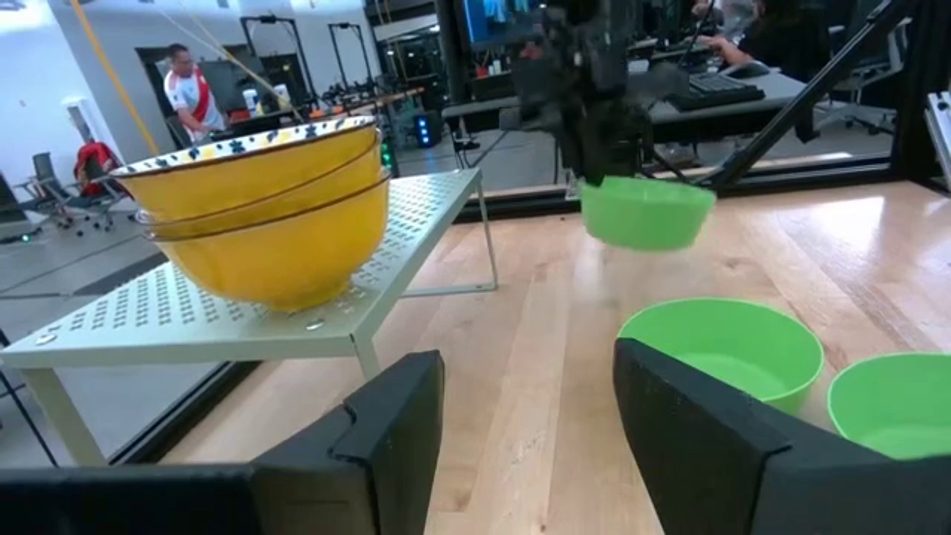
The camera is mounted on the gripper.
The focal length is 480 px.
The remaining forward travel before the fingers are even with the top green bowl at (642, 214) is 305 millimetres.
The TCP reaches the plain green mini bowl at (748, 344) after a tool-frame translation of 180 millimetres right, 109 millimetres down and 207 millimetres forward.
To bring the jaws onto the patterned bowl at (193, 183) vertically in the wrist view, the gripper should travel 25 millimetres up.
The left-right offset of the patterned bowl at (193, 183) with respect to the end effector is 120 millimetres left.
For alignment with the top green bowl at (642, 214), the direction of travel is right.
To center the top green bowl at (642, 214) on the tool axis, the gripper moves 127 millimetres right and 38 millimetres down.
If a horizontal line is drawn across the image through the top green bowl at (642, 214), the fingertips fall below it.
